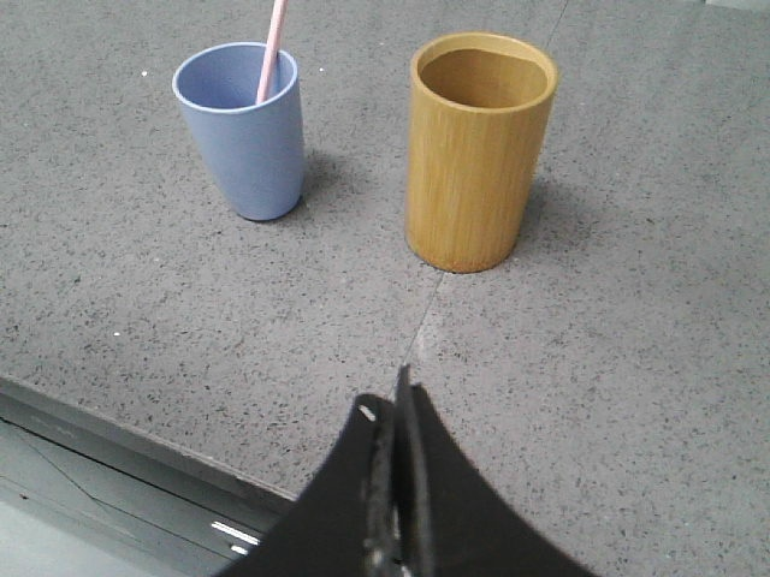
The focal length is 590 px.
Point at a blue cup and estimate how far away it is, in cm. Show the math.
Pixel: (249, 143)
Endpoints: (232, 44), (246, 218)
Apparent span = √((246 - 232)² + (218 - 44)²) = 175 px
Physical span ≈ 11.8 cm
Depth = focal length × physical span / apparent span = 590 × 11.8 / 175 = 39.8 cm
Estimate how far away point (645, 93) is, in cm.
54.1
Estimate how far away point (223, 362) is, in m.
0.364
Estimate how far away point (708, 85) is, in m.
0.546
